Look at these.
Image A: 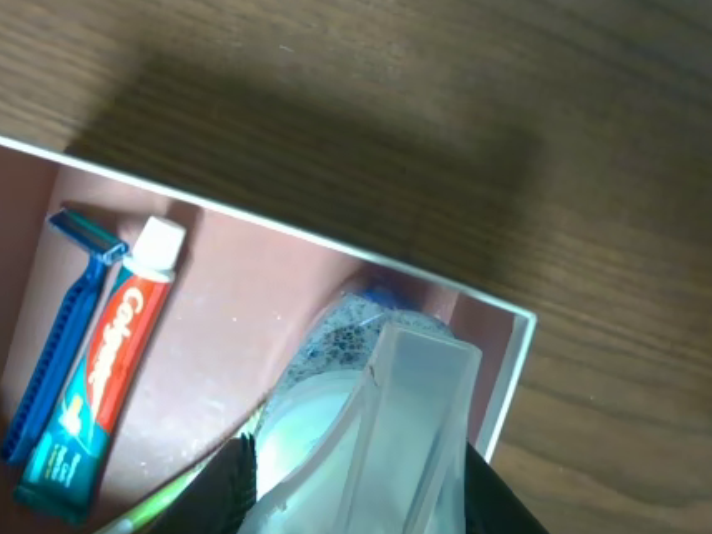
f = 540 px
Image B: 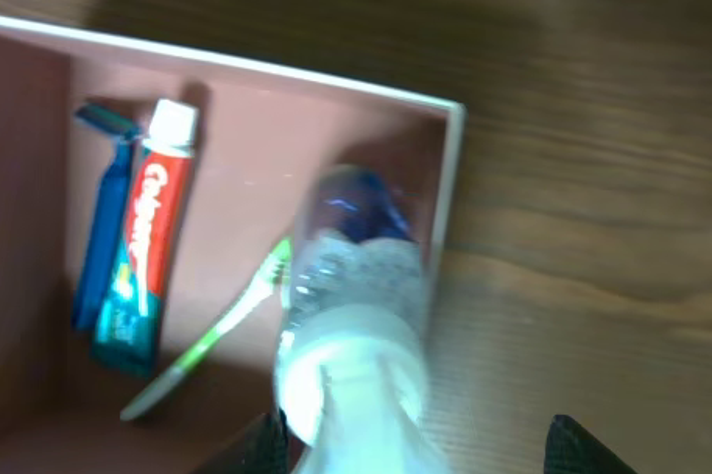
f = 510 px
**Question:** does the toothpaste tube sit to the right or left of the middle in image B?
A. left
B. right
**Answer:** A. left

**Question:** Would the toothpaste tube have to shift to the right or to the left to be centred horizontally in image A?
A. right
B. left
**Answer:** A. right

